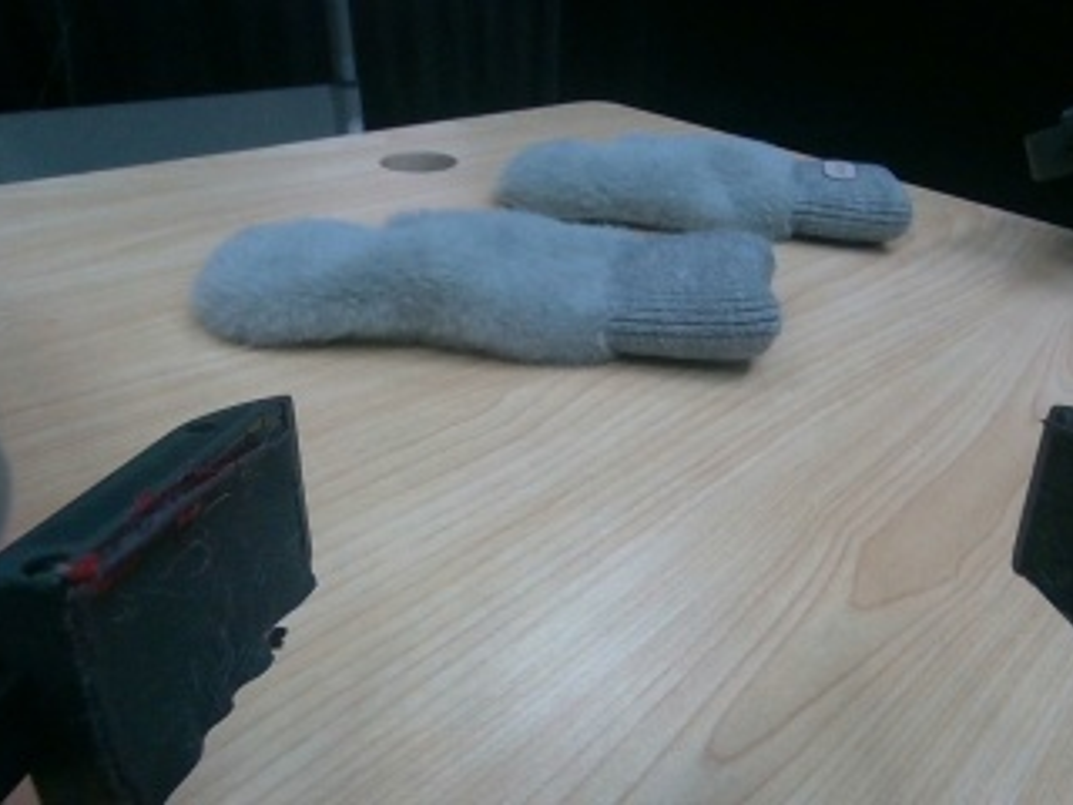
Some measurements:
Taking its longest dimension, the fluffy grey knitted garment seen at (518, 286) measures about 0.211 m.
